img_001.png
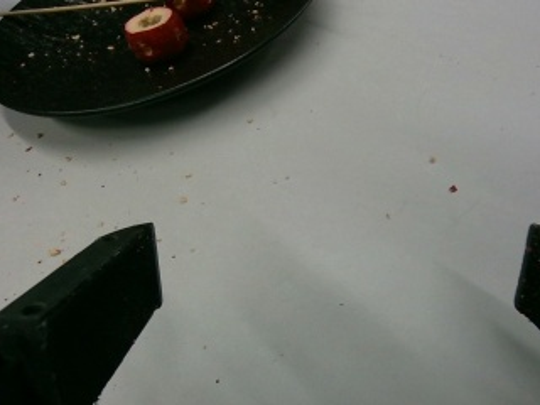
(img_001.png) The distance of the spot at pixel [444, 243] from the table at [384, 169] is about 39mm.
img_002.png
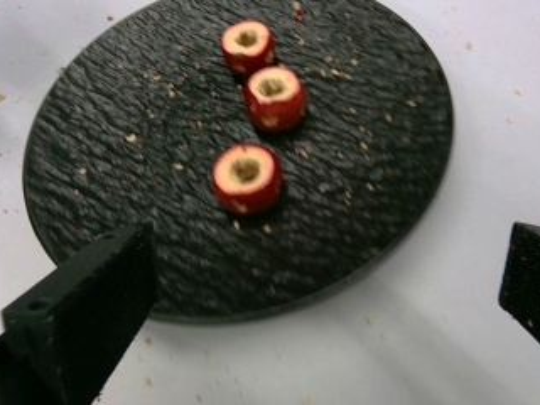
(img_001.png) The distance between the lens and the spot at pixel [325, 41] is 202mm.
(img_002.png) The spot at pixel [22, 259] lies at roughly 189mm from the camera.
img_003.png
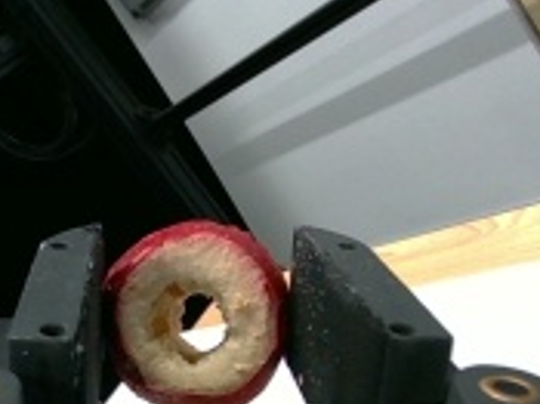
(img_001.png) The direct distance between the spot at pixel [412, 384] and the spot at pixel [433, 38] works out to 166mm.
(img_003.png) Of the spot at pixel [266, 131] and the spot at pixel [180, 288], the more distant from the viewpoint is the spot at pixel [266, 131].
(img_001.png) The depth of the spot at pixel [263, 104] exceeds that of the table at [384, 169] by 40mm.
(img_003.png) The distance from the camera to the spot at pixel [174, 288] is 100mm.
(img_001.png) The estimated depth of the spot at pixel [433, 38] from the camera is 183mm.
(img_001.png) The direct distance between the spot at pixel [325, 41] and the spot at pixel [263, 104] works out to 56mm.
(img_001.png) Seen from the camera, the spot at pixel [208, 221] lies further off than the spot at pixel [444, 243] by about 29mm.
